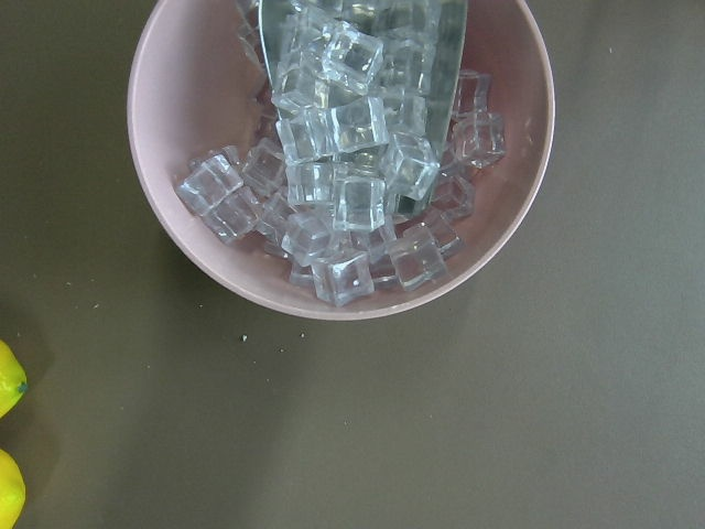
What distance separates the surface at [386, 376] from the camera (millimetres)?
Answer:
324
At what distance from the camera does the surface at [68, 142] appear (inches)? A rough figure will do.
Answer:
13
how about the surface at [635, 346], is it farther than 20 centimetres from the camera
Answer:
yes
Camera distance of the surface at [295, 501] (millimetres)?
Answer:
321
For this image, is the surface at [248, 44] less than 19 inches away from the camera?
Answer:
yes
